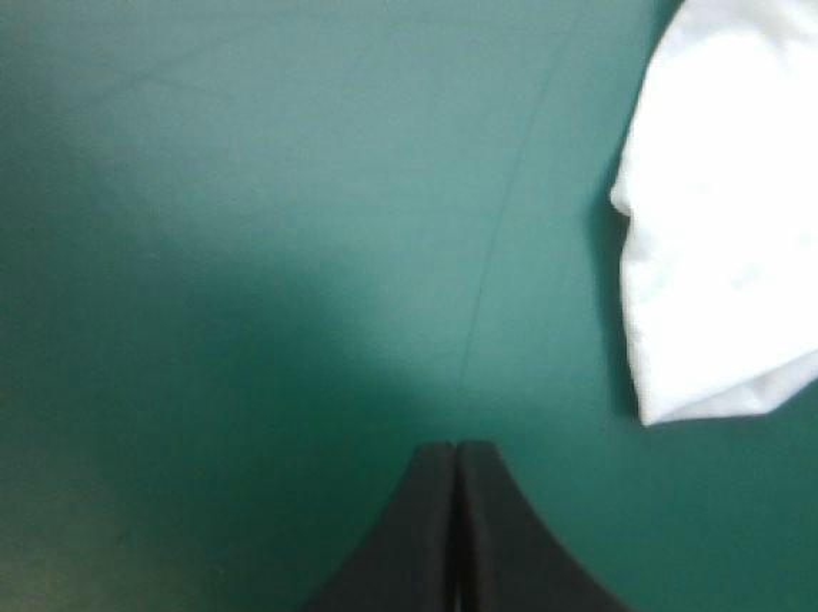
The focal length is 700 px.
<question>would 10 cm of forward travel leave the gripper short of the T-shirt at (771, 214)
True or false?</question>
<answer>False</answer>
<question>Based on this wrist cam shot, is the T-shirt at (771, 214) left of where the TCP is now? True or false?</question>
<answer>False</answer>
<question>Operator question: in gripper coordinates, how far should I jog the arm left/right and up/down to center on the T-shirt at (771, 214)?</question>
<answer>Right: 7.9 cm, up: 3.1 cm</answer>
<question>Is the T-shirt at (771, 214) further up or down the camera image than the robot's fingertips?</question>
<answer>Up</answer>
